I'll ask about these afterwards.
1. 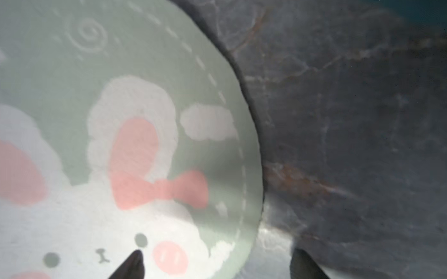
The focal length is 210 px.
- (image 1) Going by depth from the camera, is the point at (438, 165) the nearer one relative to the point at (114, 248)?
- Yep
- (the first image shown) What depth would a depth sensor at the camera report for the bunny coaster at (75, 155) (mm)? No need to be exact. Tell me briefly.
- Somewhere near 96 millimeters.
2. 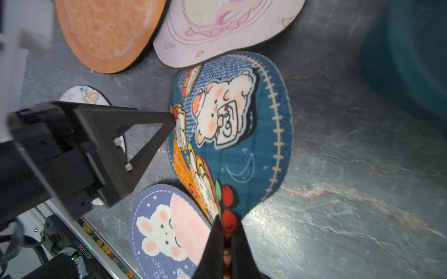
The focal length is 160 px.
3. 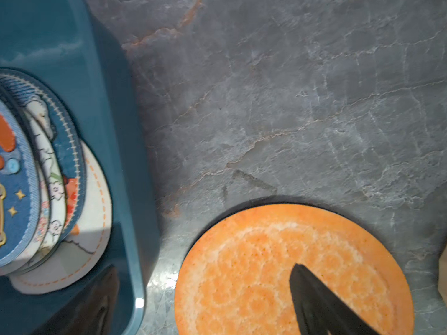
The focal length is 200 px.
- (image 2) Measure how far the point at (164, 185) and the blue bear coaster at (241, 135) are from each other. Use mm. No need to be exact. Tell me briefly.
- That's roughly 170 millimeters.
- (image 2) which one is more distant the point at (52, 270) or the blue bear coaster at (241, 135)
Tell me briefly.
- The point at (52, 270) is further away.
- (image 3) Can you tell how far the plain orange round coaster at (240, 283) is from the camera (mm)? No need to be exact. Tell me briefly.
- Looks like 192 millimeters.
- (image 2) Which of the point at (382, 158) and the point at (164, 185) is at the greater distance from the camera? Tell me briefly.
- the point at (164, 185)
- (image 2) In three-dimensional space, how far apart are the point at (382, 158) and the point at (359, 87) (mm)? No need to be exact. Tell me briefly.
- 60 millimeters
